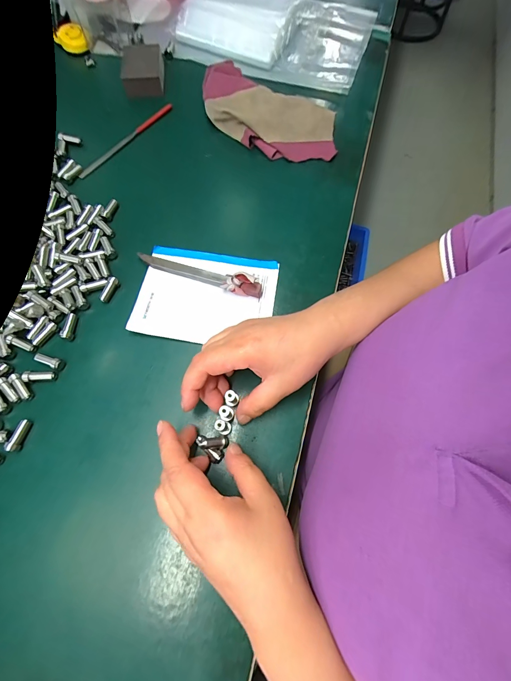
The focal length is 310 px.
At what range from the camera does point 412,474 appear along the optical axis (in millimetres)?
179

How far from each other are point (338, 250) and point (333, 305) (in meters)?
0.104

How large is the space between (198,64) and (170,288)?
0.385 meters

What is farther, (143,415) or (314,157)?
(314,157)

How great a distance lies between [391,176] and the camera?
1.437 meters

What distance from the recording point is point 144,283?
33.1cm

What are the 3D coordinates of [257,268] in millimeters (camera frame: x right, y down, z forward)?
(3, -78, 334)

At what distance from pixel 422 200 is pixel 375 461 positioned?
173.1 centimetres

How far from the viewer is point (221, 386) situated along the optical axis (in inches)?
10.89

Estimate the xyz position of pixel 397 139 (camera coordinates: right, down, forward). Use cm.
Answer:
(57.7, -81.6, 125.6)

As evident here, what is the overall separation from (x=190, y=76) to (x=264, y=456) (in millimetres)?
534

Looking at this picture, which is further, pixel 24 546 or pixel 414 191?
pixel 414 191

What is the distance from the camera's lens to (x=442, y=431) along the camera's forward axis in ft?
0.580

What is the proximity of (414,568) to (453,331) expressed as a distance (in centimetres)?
13.7

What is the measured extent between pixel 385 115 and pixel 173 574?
4.910 feet

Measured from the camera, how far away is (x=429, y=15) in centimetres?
175.7

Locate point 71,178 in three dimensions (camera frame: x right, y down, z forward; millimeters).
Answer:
(-216, -192, 364)

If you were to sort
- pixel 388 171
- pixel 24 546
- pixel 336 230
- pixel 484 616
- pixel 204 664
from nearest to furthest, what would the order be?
pixel 484 616
pixel 204 664
pixel 24 546
pixel 336 230
pixel 388 171

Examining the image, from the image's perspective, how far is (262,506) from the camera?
216 millimetres

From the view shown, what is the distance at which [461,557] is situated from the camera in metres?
0.146

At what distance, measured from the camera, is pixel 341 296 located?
0.275m

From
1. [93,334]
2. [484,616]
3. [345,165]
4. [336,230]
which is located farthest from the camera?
[345,165]
